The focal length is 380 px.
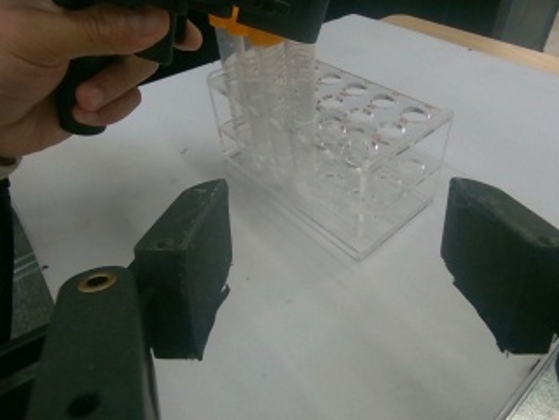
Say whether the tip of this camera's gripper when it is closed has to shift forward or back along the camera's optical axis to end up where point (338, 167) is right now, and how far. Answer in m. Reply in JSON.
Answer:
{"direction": "forward", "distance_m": 0.099}

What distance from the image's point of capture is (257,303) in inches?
8.76

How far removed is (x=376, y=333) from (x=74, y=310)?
16.9 centimetres

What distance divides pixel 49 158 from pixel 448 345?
35.2 cm

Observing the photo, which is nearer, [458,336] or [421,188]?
[458,336]

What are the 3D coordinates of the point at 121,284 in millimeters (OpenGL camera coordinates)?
(-28, -13, -69)

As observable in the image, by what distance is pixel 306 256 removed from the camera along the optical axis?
9.61 inches

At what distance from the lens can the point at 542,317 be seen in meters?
0.070

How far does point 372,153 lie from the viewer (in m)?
0.201

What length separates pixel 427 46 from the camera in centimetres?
46.3

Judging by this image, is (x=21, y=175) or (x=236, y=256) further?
(x=21, y=175)

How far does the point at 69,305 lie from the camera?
0.065 m

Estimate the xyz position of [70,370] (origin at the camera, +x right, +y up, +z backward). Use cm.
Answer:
(-2.8, -2.2, -5.3)

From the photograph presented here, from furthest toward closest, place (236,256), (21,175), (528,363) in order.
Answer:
(21,175)
(236,256)
(528,363)

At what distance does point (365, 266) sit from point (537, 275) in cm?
16.7

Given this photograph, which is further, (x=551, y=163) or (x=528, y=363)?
(x=551, y=163)

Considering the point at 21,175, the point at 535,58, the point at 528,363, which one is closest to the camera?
the point at 528,363

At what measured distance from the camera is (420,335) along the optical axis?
19.7 centimetres

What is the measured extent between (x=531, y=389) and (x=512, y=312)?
0.138 meters

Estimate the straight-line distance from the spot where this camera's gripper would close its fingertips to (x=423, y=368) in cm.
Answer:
11.6

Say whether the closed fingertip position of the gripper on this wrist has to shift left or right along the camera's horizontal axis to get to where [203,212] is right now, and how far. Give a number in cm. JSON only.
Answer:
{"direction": "left", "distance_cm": 3.5}

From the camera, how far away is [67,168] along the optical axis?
33.8cm

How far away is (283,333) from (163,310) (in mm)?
143

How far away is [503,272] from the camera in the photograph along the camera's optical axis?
7.5cm

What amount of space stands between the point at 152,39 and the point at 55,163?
227mm

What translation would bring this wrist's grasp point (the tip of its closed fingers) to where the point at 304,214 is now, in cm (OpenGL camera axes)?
(0.0, 0.3, -15.8)

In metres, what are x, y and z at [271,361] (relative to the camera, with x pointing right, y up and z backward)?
(-0.004, -0.078, -0.196)
